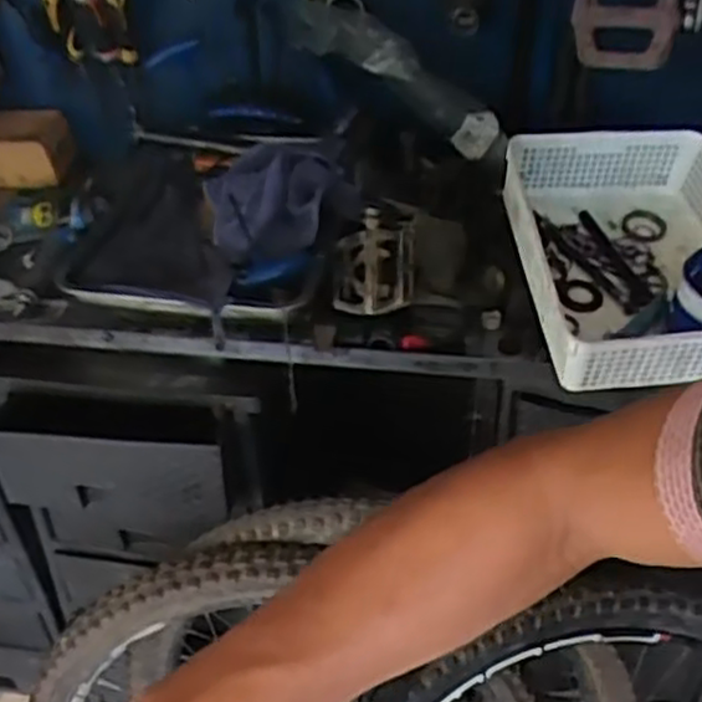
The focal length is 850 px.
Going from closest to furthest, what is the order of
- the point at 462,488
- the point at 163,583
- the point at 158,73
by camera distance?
the point at 462,488 → the point at 163,583 → the point at 158,73

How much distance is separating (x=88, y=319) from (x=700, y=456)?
84.4cm

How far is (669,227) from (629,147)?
0.111 m

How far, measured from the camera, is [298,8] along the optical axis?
109.6 cm

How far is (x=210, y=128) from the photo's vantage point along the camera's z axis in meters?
1.225

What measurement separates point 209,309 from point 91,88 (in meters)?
0.525

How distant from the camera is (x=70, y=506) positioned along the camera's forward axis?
1.148 meters

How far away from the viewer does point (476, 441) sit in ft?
3.356

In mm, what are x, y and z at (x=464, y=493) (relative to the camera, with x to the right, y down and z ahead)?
(54, 69, 405)

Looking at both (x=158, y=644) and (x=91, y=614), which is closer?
(x=91, y=614)

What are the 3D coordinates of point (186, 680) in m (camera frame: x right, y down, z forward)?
(-0.072, 0.144, 0.367)

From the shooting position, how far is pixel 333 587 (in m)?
0.392

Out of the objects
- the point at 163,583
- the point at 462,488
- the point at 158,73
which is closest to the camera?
the point at 462,488

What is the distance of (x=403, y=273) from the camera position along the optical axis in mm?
935

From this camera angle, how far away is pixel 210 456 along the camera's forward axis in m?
1.022

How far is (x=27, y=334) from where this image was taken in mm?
998

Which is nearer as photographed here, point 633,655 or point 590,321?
point 590,321

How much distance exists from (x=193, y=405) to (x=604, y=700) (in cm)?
63.4

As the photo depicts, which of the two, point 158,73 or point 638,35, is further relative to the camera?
point 158,73

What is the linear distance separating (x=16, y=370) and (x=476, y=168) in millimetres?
674

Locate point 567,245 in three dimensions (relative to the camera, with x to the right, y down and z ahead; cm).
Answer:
(25.3, -12.4, 99.1)

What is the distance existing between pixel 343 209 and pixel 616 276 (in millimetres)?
330

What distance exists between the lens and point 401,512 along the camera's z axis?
410mm
